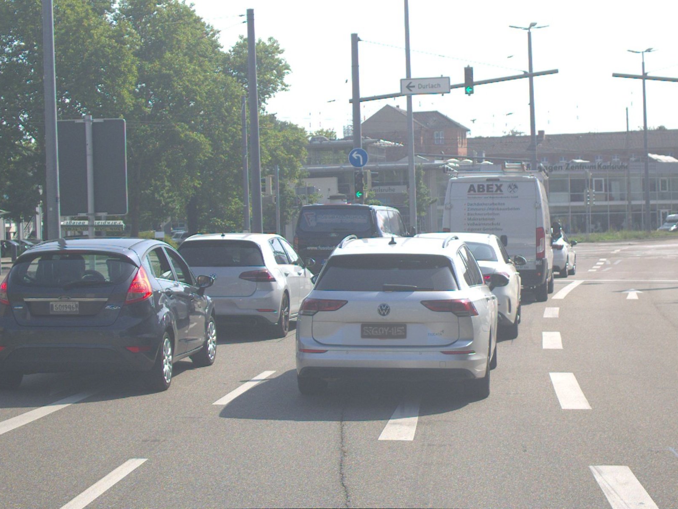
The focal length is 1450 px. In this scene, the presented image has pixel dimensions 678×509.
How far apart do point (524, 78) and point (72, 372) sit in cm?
3138

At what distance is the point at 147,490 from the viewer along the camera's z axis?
28.0ft

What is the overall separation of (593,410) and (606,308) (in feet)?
47.3

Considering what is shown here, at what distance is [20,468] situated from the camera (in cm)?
923

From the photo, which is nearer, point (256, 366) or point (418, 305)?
point (418, 305)

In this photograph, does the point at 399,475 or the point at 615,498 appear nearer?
the point at 615,498

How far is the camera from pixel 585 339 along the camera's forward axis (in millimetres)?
19680

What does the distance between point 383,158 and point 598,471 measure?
34.6 meters

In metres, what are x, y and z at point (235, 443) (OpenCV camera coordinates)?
(-0.74, 1.34, 10.39)

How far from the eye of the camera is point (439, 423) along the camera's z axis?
11621 millimetres

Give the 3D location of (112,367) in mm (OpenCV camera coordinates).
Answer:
(-2042, 1009, 13115)

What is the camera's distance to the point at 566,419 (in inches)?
464

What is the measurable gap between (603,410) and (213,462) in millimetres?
4240

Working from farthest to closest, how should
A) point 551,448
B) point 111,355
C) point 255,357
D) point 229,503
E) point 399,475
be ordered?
point 255,357 → point 111,355 → point 551,448 → point 399,475 → point 229,503

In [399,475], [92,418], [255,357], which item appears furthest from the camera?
[255,357]

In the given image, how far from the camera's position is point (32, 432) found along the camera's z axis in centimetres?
1101

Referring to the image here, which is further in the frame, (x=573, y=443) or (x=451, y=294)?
(x=451, y=294)

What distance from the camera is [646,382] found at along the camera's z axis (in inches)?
573

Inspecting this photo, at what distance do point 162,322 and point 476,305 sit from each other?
2.96 metres

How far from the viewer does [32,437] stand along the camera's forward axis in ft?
35.1

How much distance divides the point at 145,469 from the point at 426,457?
6.17 ft

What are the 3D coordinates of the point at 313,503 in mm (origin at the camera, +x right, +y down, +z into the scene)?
(-144, 1382, 8135)

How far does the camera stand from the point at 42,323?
43.5 ft
